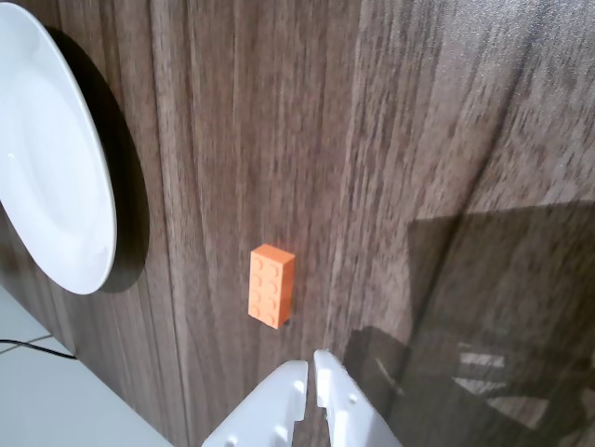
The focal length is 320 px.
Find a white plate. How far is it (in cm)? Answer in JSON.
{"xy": [57, 196], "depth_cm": 22.8}
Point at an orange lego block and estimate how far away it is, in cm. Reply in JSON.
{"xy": [271, 264], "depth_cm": 13.2}
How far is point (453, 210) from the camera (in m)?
0.097
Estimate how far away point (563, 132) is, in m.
0.078
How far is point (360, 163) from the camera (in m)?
0.109
